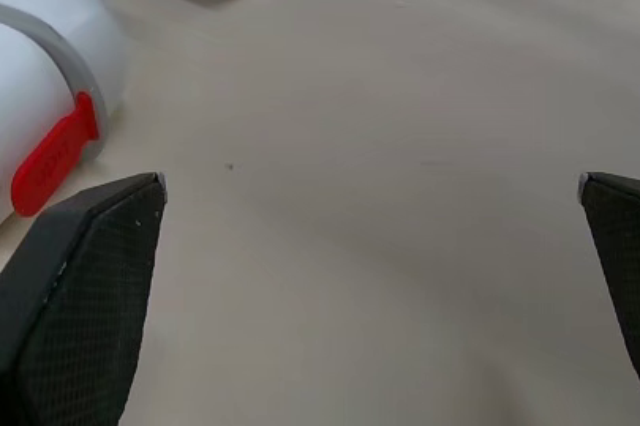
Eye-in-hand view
Input: I'd like the real length of the red latch, please. Measure in centimeters. Digits only.
Output: 3.1
